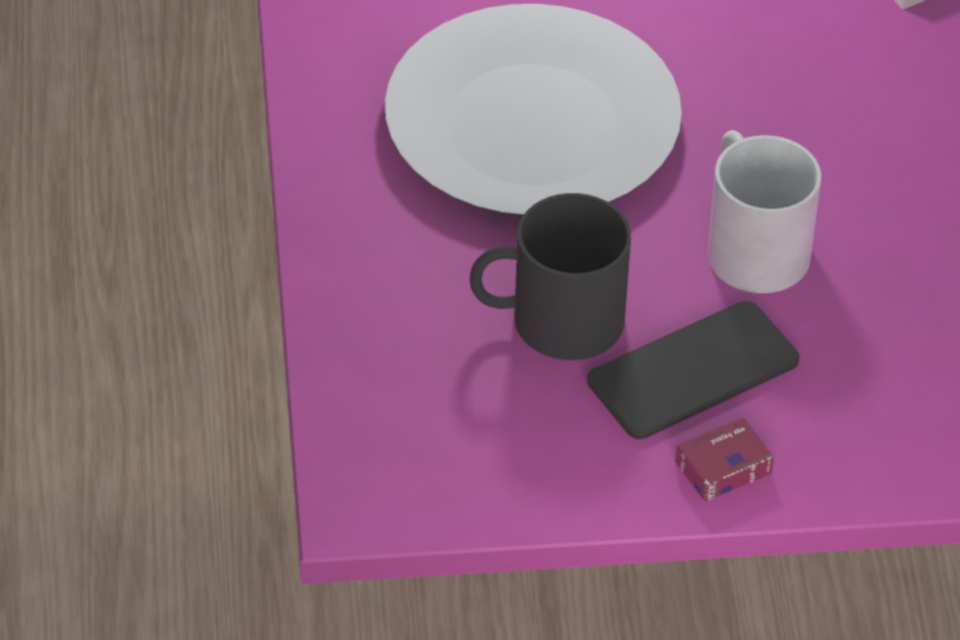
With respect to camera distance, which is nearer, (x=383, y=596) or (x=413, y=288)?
(x=413, y=288)

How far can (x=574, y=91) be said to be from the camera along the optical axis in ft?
9.948

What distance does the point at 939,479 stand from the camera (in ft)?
9.080

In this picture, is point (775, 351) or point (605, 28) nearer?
point (775, 351)

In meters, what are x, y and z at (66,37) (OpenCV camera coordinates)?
(-0.474, -0.324, 4.135)

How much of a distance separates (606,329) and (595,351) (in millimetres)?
23

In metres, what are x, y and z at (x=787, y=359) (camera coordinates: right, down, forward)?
(0.242, 0.031, 2.834)

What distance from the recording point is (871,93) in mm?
3043

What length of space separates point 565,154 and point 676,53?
15.8 centimetres

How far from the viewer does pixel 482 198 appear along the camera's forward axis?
292.7cm

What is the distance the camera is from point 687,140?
3.002 m

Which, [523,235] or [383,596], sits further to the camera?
[383,596]

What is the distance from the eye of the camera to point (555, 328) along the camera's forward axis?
281.5 cm

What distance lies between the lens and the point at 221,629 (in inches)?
141.12

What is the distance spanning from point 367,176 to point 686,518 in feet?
1.419

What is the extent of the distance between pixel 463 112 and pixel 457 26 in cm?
8.6

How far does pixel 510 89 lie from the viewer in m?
3.032
